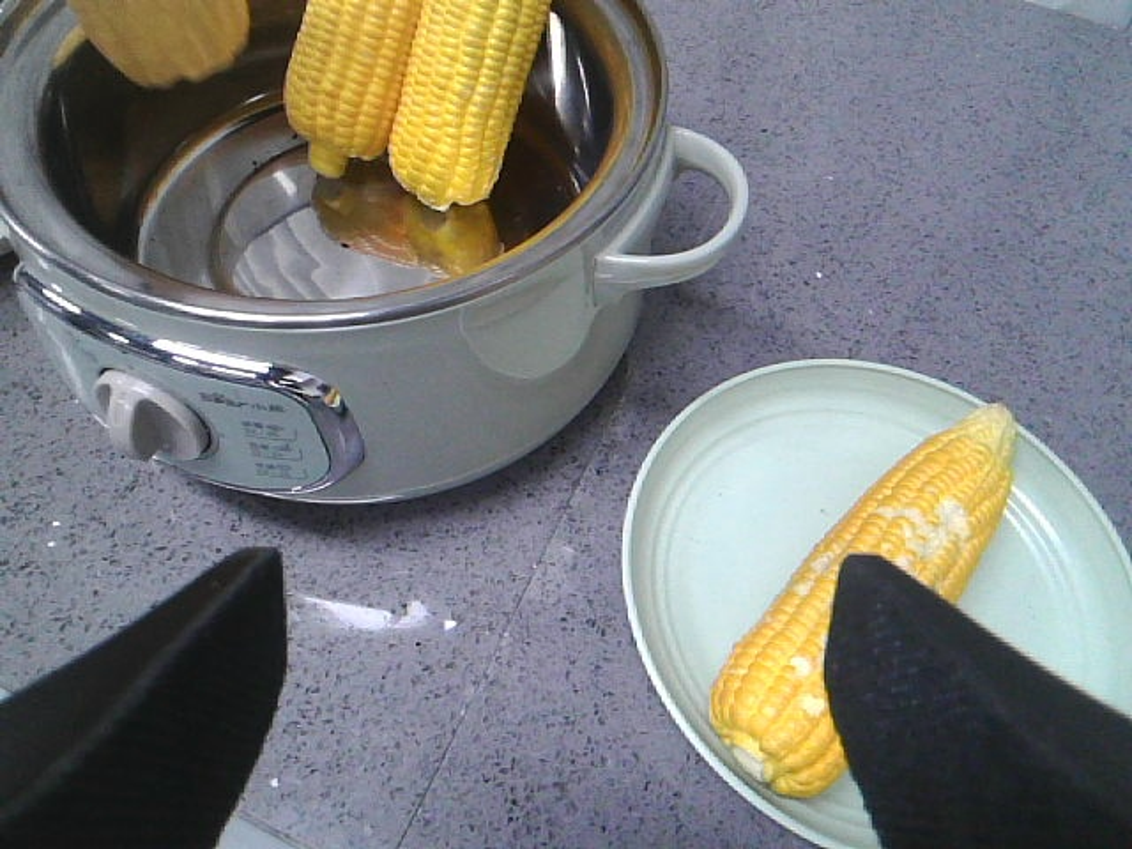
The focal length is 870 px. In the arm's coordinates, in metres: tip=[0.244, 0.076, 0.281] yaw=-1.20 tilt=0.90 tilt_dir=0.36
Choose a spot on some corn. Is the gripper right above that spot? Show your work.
Corn: pixel (163, 43)
Going straight down, the gripper lands at: (542, 796)
Gap right in the image ≈ -0.141 m
Gap up in the image ≈ 0.228 m
Image right, in the arm's axes = (cos(yaw), sin(yaw)) = (cos(-1.20), sin(-1.20)) = (0.362, -0.932)
Image up, in the arm's axes = (-sin(yaw), cos(yaw)) = (0.932, 0.362)
Move = gap right × image right + gap up × image up = -0.141 × (0.362, -0.932) + 0.228 × (0.932, 0.362) = (0.161, 0.214) m
Target = tip + move = (0.244, 0.076) + (0.161, 0.214) = (0.405, 0.290) m
Distance to move = √(0.161² + 0.214²) = 0.268 m
Lined up (within 0.02 m)? 0.268 ≥ 0.02, so no
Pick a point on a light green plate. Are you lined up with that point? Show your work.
Light green plate: pixel (752, 473)
Going straight down, the gripper lands at: (542, 796)
Gap right in the image ≈ 0.087 m
Gap up in the image ≈ 0.127 m
Image right, in the arm's axes = (cos(yaw), sin(yaw)) = (cos(-1.20), sin(-1.20)) = (0.362, -0.932)
Image up, in the arm's axes = (-sin(yaw), cos(yaw)) = (0.932, 0.362)
Move = gap right × image right + gap up × image up = 0.087 × (0.362, -0.932) + 0.127 × (0.932, 0.362) = (0.150, -0.035) m
Target = tip + move = (0.244, 0.076) + (0.150, -0.035) = (0.394, 0.041) m
Distance to move = √(0.150² + (-0.035)²) = 0.154 m
Lined up (within 0.02 m)? 0.154 ≥ 0.02, so no
